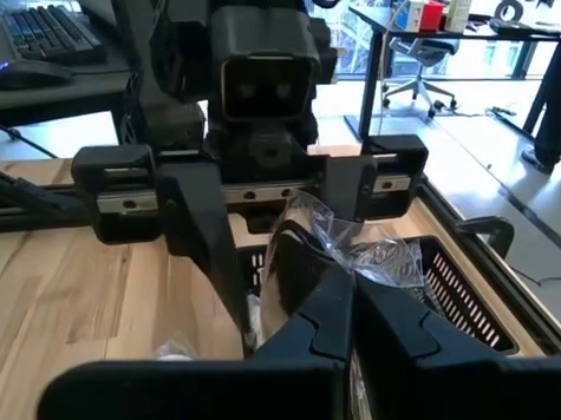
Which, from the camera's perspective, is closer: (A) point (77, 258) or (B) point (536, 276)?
(A) point (77, 258)

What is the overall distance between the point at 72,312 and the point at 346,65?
3.328 metres

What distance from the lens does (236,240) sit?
0.489 metres

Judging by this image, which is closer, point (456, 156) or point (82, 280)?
point (82, 280)

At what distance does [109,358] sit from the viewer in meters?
0.359

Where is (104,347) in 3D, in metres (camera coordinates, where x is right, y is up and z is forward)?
(-0.160, -0.127, 0.368)

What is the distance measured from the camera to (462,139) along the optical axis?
2772 millimetres

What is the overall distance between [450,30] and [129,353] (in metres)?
2.250

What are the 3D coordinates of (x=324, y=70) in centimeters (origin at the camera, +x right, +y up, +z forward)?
(2.3, 7.3, 19.8)

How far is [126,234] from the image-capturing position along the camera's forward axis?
220 mm

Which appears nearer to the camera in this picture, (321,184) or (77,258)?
(321,184)

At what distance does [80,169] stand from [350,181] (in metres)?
0.126

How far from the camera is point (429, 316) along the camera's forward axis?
0.227 ft

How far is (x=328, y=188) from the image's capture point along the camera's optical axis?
192 mm

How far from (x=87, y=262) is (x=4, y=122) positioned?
1.274 feet

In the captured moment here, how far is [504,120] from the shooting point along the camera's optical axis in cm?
306.1

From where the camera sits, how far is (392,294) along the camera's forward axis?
8.1 cm
